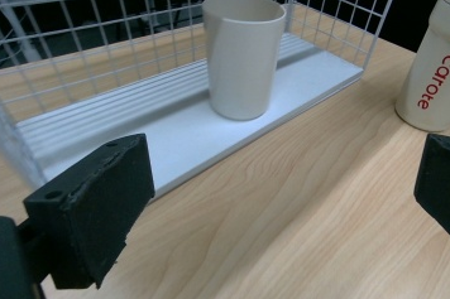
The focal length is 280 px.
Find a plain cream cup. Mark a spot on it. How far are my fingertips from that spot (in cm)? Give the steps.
Where the fingertips would meet: pixel (288, 155), depth ≈ 11.2 cm
Plain cream cup: pixel (242, 58), depth ≈ 23.3 cm
Ahead = object depth − fingertip depth = 23.3 − 11.2 = 12.1 cm
Right of the fingertips ≈ -2.9 cm
Down from the fingertips ≈ -8.0 cm
Total distance = √(ahead² + right² + down²) = √(12.1² + (-2.9)² + (-8.0)²) = 14.8 cm
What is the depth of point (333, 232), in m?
0.224
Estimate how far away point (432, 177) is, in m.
0.079
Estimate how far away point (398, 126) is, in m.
0.333
